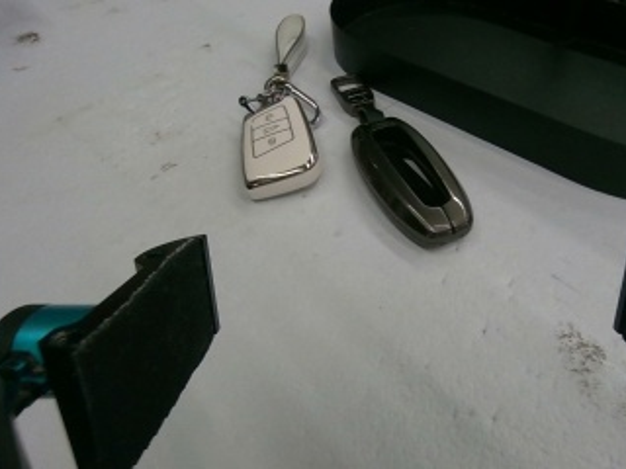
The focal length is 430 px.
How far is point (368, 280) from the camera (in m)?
0.184
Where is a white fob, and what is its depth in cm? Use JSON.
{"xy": [282, 167], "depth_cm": 21.2}
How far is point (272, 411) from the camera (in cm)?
14.6
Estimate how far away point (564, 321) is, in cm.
17.0
